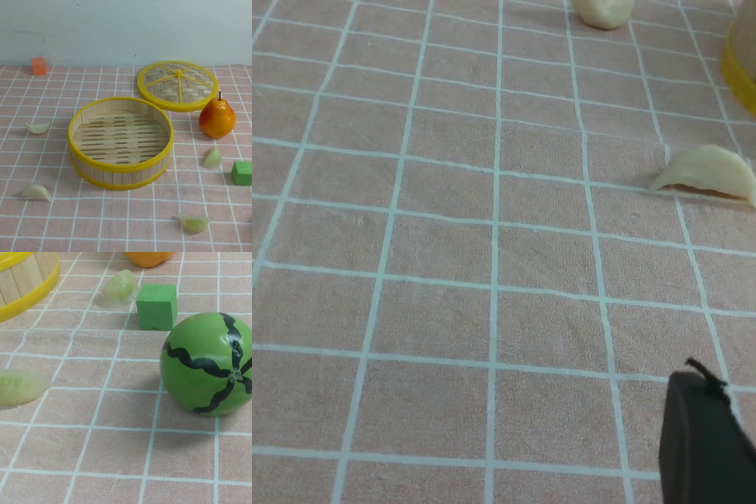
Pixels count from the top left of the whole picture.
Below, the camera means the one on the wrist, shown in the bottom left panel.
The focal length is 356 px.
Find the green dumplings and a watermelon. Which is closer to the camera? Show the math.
Green dumplings: at (15, 386), depth ≈ 29.5 cm
Watermelon: at (212, 362), depth ≈ 23.1 cm
Comparison: 23.1 < 29.5
Closer: watermelon
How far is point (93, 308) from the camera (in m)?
0.407
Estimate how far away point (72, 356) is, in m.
0.347
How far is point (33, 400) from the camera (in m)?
0.307
